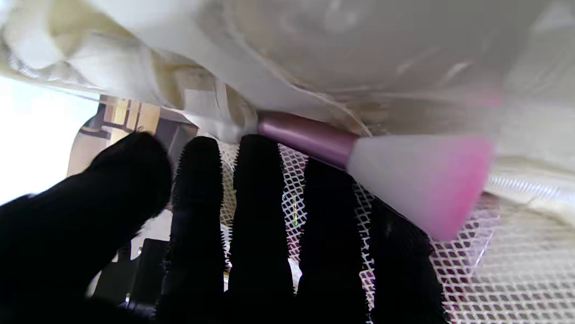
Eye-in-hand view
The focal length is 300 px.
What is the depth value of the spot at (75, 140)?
Looks like 83.8 cm.

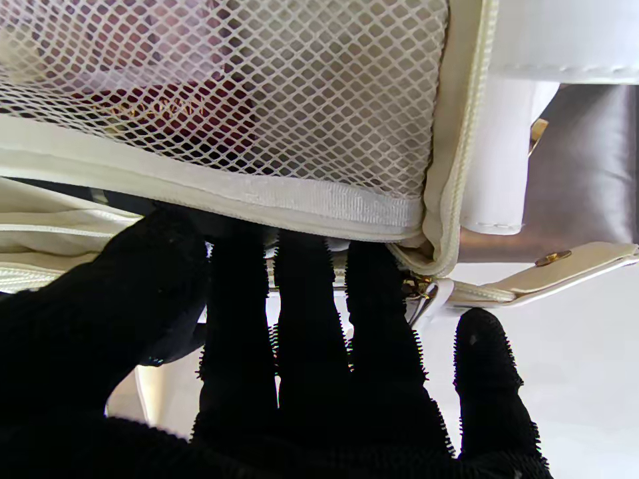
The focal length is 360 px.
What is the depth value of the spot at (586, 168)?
Looks like 36.7 cm.

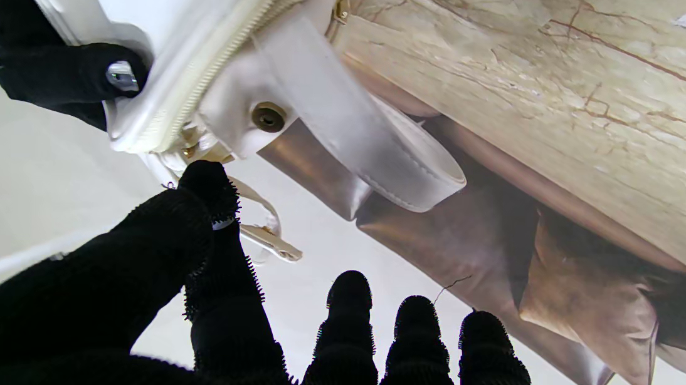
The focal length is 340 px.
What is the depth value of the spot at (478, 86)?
Looks like 32.0 cm.

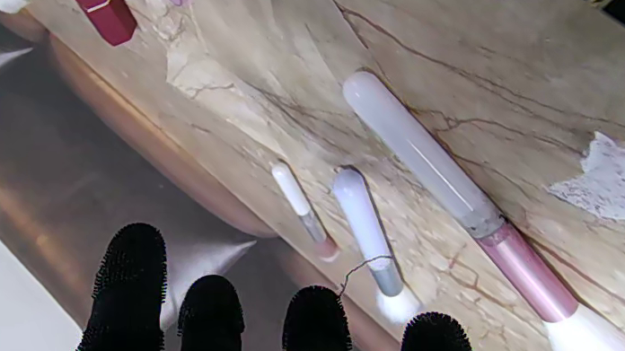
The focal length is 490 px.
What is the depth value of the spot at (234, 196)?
Looks like 56.6 cm.

